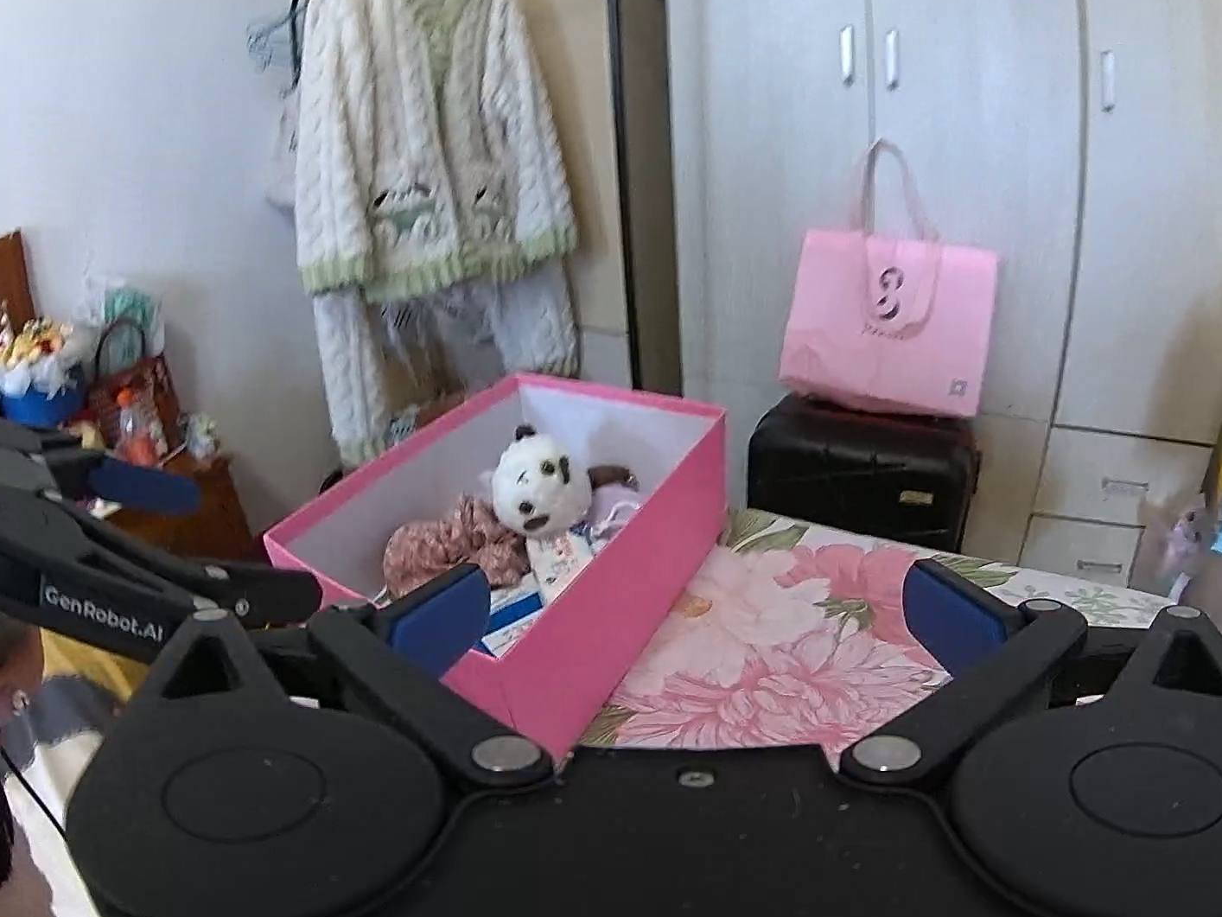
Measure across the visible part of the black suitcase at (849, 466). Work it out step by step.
Real span ≈ 35.6 cm
Endpoints: (749, 448), (975, 489)
Apparent span = √((975 - 749)² + (489 - 448)²) = 230 px
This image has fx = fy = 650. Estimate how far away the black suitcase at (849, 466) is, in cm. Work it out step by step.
Depth = focal length · real span / apparent span = 650 · 35.6 / 230 = 100.6 cm
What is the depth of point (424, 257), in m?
1.015
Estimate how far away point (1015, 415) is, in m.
1.033
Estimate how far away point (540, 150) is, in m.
1.133
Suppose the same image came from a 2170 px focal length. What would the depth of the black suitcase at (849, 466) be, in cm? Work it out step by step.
Depth = focal length · real span / apparent span = 2170 · 35.6 / 230 = 335.9 cm
